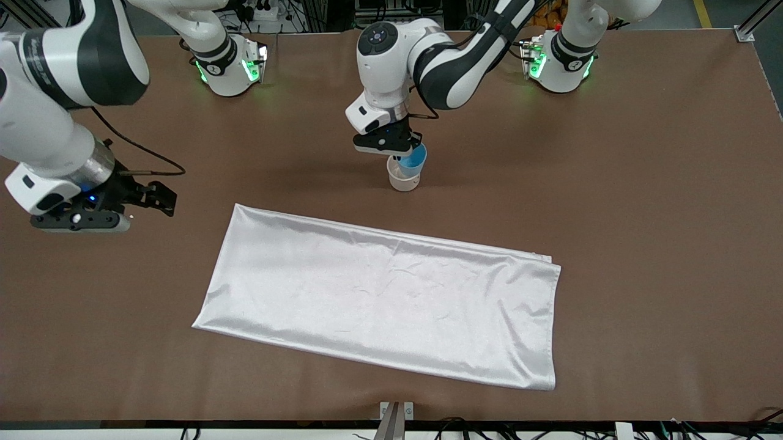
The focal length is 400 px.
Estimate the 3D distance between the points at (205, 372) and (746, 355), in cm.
132.4
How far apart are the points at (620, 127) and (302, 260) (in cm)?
101.7
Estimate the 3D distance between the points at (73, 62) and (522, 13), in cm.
62.2
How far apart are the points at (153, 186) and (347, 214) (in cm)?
54.2
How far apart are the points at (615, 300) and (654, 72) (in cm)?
76.7
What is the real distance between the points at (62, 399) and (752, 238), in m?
1.814
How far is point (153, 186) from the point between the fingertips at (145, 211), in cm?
12.1
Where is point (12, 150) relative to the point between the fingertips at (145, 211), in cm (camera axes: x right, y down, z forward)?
2.5, -6.3, -29.1
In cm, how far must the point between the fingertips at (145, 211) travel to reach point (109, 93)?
29.9
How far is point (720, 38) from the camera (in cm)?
132.8
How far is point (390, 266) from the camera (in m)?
1.070
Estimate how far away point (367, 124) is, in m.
0.777
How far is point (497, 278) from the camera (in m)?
1.043
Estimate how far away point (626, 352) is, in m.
0.992
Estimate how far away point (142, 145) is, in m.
1.219
